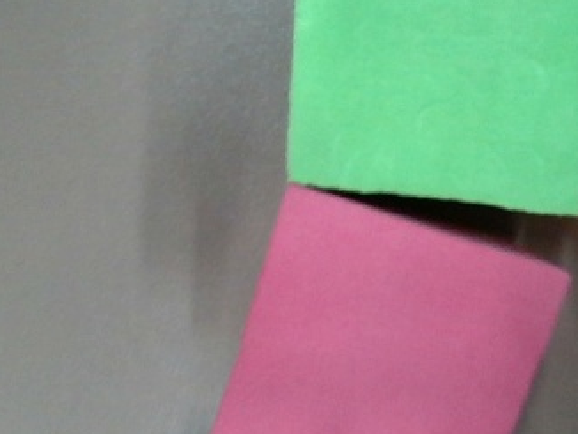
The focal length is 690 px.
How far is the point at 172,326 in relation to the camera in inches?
7.99

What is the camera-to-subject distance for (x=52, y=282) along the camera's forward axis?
20.7cm

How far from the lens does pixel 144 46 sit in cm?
19.6

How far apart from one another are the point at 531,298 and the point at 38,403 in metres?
0.15

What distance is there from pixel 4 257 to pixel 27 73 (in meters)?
0.05

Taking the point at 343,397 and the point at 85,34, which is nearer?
the point at 343,397

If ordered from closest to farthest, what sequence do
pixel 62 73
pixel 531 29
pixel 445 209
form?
1. pixel 531 29
2. pixel 445 209
3. pixel 62 73

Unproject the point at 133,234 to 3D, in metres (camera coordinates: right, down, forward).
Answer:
(-0.044, 0.005, 0.202)

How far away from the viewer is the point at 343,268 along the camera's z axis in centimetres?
13.5

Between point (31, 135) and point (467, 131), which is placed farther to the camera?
point (31, 135)

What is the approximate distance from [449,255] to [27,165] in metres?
0.13

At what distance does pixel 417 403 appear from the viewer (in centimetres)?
13.5

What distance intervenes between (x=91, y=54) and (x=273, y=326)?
0.344 feet

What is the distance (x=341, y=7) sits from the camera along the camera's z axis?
12.9 centimetres

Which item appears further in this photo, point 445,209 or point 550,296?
point 445,209

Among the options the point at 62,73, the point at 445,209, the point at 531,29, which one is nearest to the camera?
the point at 531,29

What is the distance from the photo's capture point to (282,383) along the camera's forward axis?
138 millimetres

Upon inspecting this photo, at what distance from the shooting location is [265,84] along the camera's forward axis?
19.2 centimetres

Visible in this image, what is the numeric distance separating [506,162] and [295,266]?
0.04m

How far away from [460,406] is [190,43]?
12.2 cm

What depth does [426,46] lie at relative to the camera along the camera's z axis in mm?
127

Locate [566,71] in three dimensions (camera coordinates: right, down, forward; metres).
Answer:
(0.052, -0.027, 0.124)

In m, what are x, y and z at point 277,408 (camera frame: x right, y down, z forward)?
(-0.002, 0.039, 0.139)
